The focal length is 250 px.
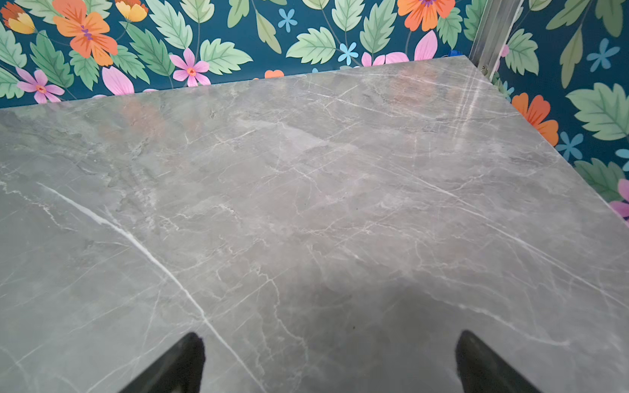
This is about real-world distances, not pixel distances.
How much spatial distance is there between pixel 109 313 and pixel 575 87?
0.480 metres

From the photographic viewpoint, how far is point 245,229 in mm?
221

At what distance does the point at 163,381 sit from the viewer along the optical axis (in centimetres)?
7.4

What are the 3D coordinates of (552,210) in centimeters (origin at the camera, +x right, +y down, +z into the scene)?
(19.6, 1.1, 20.0)

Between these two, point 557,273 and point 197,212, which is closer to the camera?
point 557,273

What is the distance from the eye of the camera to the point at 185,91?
0.391 m

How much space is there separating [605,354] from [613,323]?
0.073 ft

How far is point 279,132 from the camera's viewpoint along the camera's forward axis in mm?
304

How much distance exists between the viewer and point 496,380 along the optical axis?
0.069m

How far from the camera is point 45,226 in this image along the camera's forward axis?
0.248 meters

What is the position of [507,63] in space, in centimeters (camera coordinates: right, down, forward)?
(27.3, -17.7, 34.9)

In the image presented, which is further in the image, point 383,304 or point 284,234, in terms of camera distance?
point 284,234

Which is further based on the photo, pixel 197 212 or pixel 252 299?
pixel 197 212

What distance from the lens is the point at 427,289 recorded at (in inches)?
6.80

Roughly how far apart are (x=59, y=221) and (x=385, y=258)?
30.1 centimetres

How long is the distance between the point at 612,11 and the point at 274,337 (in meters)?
0.404

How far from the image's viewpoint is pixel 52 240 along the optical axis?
0.238 meters

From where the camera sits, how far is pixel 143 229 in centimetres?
23.4

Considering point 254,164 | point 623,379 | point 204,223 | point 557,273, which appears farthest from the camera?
point 254,164

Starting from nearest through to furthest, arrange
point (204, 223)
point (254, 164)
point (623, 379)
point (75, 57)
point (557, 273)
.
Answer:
1. point (623, 379)
2. point (557, 273)
3. point (204, 223)
4. point (254, 164)
5. point (75, 57)

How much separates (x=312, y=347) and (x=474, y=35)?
44.5 cm

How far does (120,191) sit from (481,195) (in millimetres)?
348

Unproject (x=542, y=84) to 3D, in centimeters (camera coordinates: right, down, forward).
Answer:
(28.2, -13.0, 30.1)
